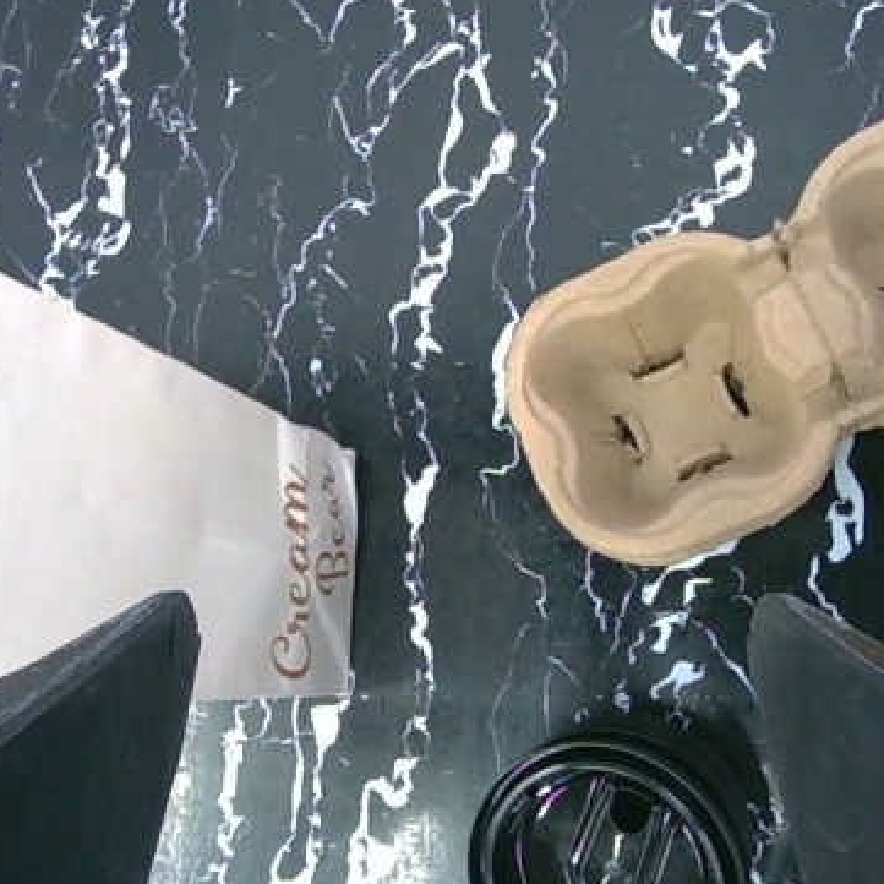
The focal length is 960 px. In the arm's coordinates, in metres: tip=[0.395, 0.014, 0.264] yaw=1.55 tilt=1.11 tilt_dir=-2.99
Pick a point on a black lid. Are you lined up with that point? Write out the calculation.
Black lid: pixel (610, 846)
Spot straight below the gripper: (683, 665)
Error right in the image ≈ -0.018 m
Error up in the image ≈ -0.059 m
Image right, in the arm's axes = (cos(yaw), sin(yaw)) = (cos(1.55), sin(1.55)) = (0.021, 1.000)
Image up, in the arm's axes = (-sin(yaw), cos(yaw)) = (-1.000, 0.021)
Move = error right · image right + error up · image up = -0.018 · (0.021, 1.000) + (-0.059) · (-1.000, 0.021) = (0.059, -0.019) m
Target = tip + move = (0.395, 0.014) + (0.059, -0.019) = (0.454, -0.005) m
Distance to move = √(0.059² + (-0.019)²) = 0.062 m
Lined up (within 0.02 m)? 0.062 ≥ 0.02, so no
